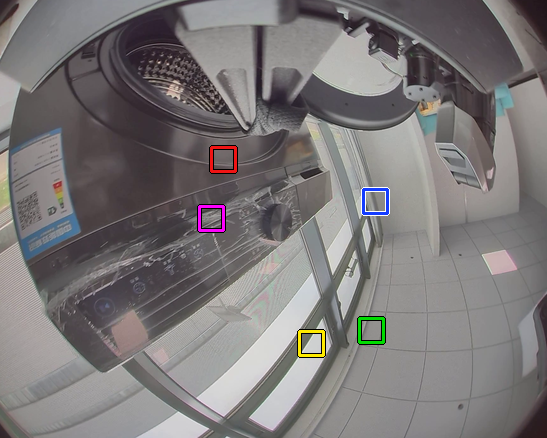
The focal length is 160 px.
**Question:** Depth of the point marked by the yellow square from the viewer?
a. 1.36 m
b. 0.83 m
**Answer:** a.

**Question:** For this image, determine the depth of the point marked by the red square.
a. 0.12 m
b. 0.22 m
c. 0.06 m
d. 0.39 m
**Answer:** b.

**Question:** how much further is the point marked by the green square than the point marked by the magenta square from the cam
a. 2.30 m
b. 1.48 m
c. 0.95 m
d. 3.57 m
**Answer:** b.

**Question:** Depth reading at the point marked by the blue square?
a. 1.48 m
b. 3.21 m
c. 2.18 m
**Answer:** b.

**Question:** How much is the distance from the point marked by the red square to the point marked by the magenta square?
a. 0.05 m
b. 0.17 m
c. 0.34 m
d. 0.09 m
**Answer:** d.

